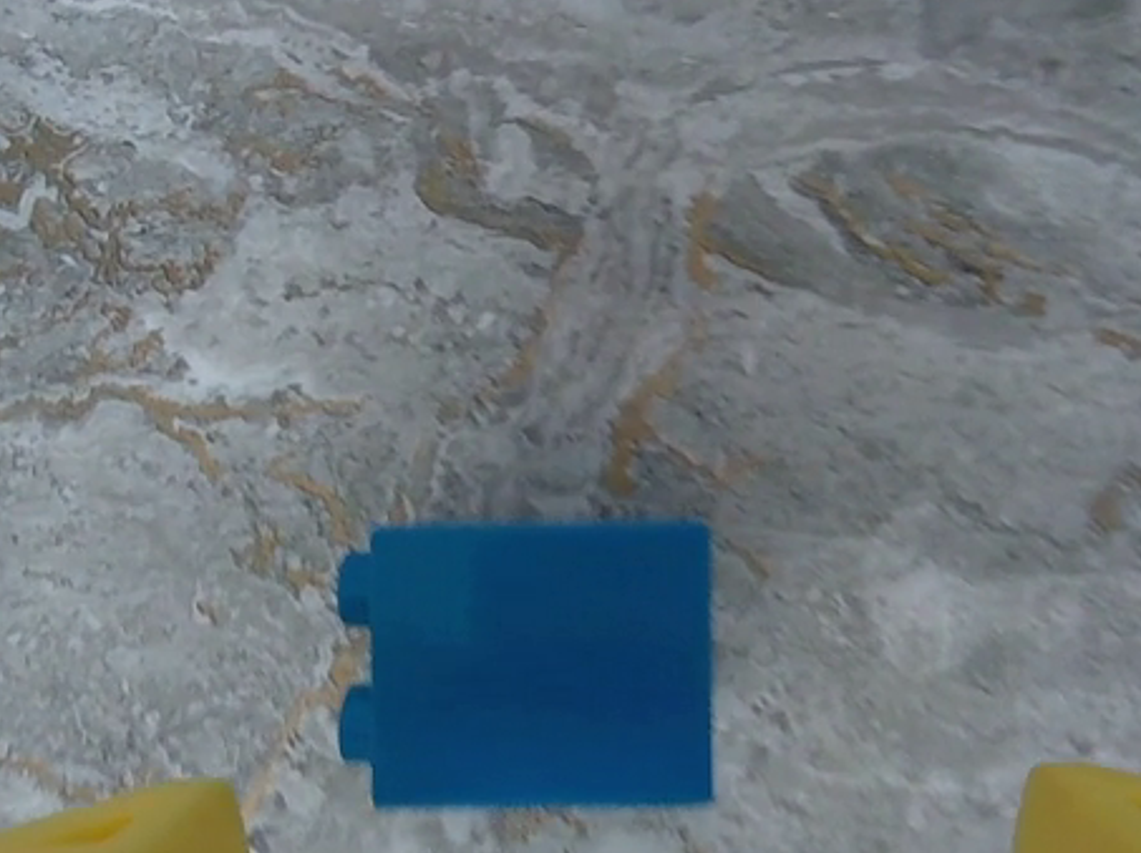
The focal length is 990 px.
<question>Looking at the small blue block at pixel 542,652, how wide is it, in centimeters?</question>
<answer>3.8</answer>
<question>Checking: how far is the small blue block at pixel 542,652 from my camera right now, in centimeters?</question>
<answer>10.9</answer>
